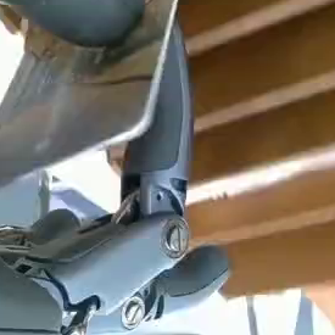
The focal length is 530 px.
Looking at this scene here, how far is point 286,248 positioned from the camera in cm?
24.5

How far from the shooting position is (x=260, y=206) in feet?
0.736

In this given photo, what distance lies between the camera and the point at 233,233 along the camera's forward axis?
0.227m

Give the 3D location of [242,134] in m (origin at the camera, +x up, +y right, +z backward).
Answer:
(0.013, 0.029, -0.206)

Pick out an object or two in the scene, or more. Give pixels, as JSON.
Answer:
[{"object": "card", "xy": [92, 81]}]

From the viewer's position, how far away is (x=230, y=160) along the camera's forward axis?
0.206 meters

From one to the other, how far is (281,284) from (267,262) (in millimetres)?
11

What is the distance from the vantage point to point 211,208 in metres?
0.235

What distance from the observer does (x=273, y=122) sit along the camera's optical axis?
0.201 meters

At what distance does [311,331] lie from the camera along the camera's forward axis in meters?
3.599

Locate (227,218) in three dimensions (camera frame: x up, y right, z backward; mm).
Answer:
(-21, 25, -230)

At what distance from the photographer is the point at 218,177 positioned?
20.6 cm
